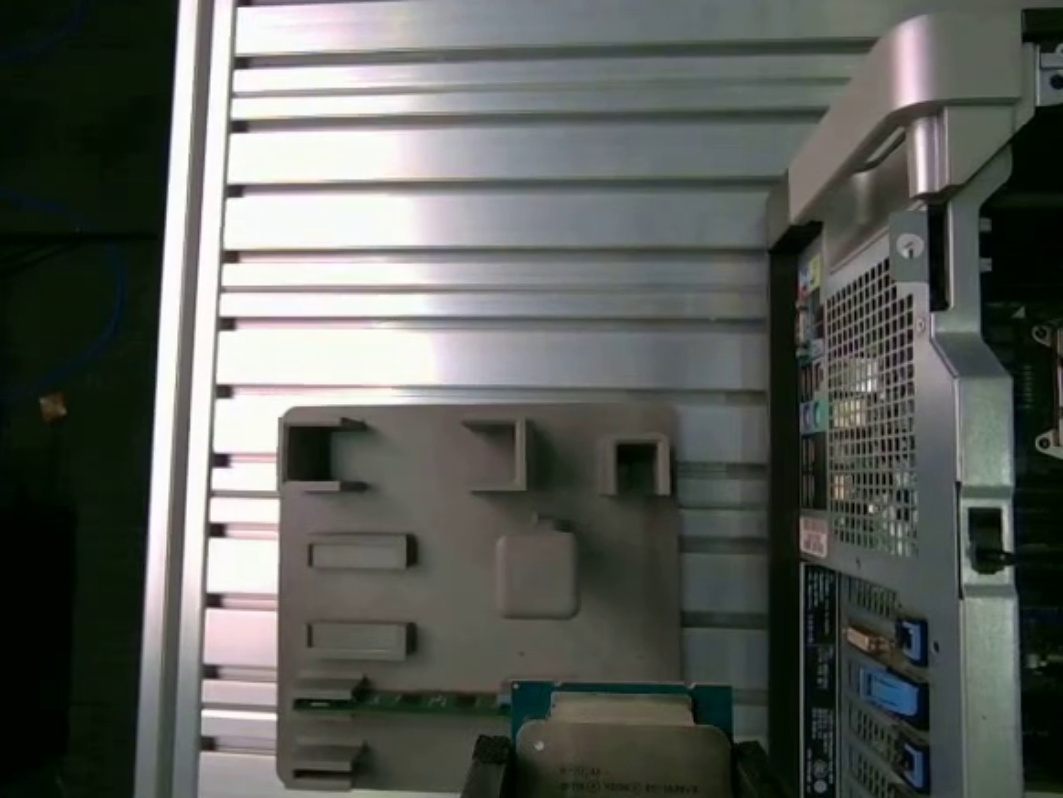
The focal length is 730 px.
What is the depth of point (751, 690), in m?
0.380
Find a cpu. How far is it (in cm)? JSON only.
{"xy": [619, 782], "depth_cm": 14.0}
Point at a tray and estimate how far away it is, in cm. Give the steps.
Position in the image: (474, 528)
Endpoints: (279, 599), (681, 595)
Size in pixels = √((681 − 279)² + (599 − 595)²) = 402 px
True size ≈ 21.6 cm
Distance = focal length × true size / size in pixels = 730 × 21.6 / 402 = 39.2 cm
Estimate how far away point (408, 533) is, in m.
0.393
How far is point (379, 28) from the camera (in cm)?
42.0
